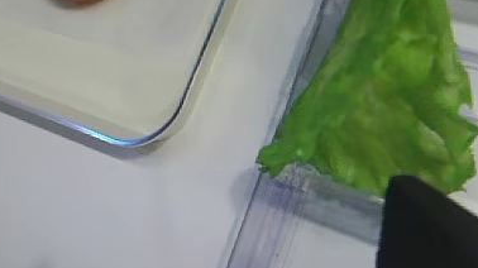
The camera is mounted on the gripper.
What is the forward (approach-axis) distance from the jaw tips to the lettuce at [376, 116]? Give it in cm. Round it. 11
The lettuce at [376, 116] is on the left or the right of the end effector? right
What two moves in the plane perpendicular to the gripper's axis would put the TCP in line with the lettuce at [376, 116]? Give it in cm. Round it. right by 7, down by 3
